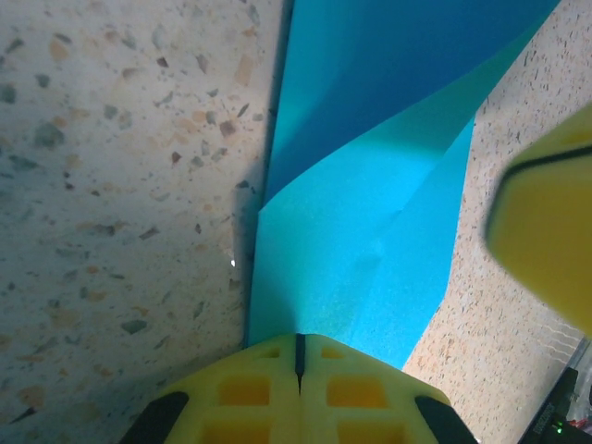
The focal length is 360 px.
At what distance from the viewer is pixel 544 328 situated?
29.3 centimetres

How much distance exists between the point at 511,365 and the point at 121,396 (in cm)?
26.7

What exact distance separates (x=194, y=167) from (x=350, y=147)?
0.039 m

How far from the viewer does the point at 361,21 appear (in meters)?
0.081

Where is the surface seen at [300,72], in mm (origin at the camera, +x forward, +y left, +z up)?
(75, -1, 31)

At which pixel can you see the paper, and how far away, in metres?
(361,240), 0.100 metres

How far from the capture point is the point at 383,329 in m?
0.120

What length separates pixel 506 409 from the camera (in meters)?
0.270

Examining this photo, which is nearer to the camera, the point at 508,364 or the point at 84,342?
the point at 84,342

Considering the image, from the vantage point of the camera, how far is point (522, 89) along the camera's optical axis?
15.5 cm

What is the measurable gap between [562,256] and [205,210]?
59 millimetres

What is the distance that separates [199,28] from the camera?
0.201 ft

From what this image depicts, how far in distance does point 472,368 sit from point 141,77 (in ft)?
0.695

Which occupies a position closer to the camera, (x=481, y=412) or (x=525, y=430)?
(x=481, y=412)

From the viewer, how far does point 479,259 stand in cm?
16.6

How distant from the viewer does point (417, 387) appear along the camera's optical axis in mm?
65

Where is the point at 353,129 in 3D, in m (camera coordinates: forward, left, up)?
(0.087, -0.014, 0.022)

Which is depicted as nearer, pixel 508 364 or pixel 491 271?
pixel 491 271
